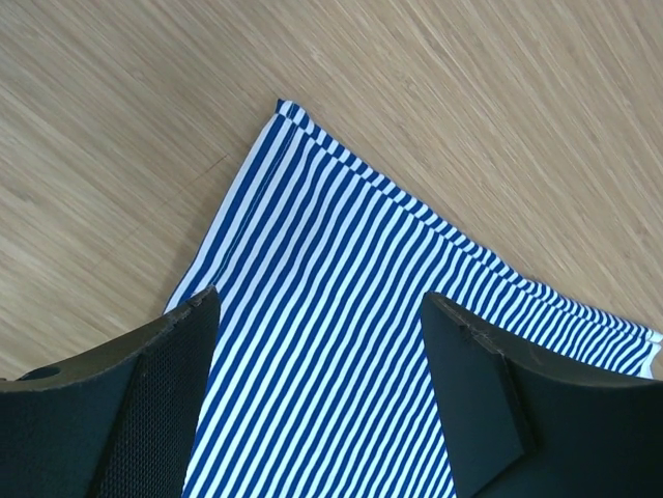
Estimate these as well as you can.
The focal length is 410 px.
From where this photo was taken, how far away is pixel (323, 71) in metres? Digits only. 0.256
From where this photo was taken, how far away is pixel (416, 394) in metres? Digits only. 0.302
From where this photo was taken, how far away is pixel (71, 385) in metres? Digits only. 0.067
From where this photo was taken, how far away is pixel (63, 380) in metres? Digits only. 0.072
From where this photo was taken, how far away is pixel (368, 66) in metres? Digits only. 0.265
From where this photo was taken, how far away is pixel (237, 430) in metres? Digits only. 0.260
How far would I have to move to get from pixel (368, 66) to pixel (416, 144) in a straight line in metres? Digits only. 0.061
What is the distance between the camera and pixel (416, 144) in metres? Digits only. 0.283
